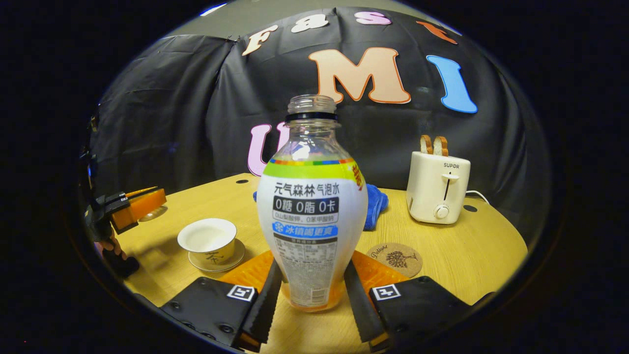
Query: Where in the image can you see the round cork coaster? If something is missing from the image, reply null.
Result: (395, 259)
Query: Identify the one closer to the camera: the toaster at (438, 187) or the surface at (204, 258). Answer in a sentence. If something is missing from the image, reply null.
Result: Depth-wise, of the toaster at (438, 187) and the surface at (204, 258), the nearer is the surface at (204, 258).
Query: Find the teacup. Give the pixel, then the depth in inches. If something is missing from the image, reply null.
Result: (207, 240), 6.8 inches
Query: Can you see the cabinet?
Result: nope
